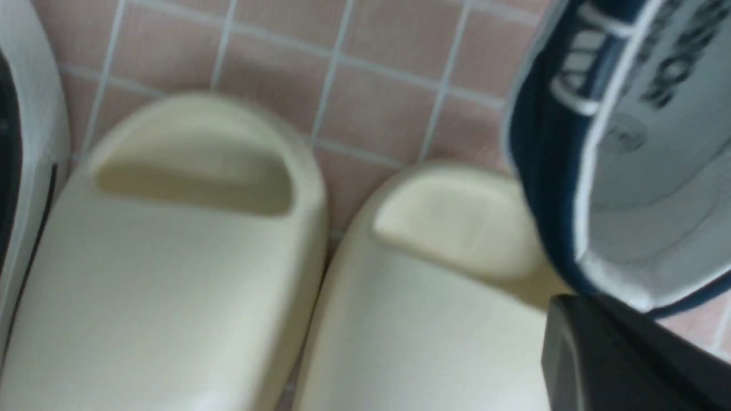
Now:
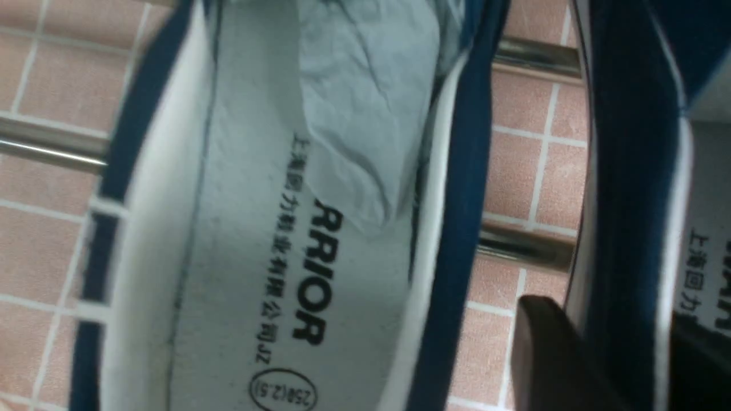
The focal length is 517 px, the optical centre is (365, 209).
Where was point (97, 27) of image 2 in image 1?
out of view
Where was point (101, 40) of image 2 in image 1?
out of view
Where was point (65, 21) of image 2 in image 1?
out of view
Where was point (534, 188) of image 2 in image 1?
out of view
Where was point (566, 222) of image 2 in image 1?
out of view
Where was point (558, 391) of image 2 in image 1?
on the gripper
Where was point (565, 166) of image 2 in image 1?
out of view
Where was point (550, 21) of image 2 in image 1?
out of view
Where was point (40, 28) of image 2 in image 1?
out of view
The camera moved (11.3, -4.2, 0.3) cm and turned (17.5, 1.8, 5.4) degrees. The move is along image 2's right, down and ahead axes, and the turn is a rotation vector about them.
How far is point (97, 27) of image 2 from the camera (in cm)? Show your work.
Match in image 1: out of view, so can't triangulate
Depth: about 24.7 cm
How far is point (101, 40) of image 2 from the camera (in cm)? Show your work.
Match in image 1: out of view, so can't triangulate
Depth: about 24.6 cm
